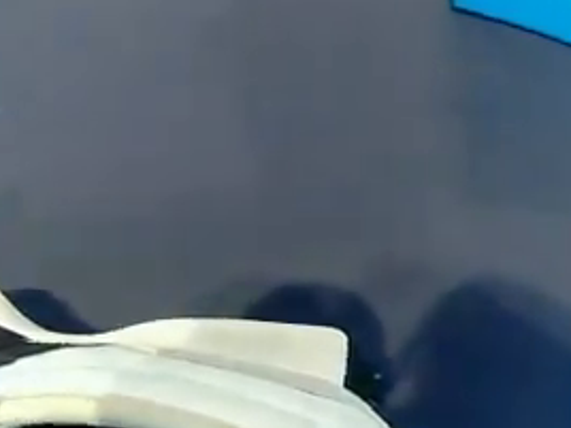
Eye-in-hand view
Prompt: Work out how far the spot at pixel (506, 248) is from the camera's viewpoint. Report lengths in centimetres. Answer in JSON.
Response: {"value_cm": 22.9}

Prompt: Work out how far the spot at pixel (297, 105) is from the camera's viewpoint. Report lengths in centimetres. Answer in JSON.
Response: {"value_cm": 24.6}

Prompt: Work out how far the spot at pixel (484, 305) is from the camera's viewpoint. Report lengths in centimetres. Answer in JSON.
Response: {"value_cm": 21.9}

